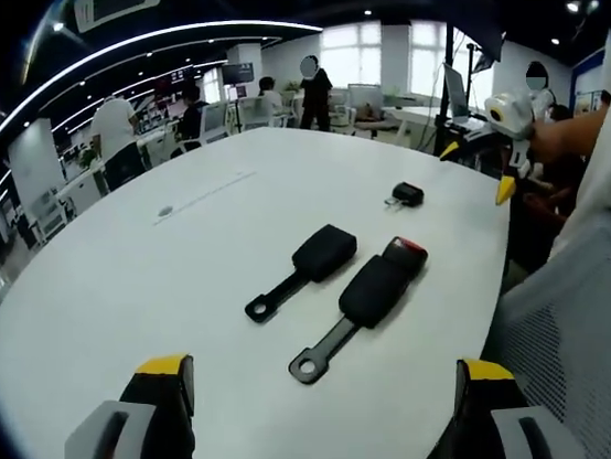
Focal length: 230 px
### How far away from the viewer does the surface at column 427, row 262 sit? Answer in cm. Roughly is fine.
28 cm

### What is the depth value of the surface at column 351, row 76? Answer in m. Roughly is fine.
4.26 m

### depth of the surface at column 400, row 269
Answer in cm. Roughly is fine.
24 cm

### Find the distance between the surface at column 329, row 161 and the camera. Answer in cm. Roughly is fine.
58 cm

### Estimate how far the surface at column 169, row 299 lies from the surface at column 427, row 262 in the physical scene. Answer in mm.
342 mm

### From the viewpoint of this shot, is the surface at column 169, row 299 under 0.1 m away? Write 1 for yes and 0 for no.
0

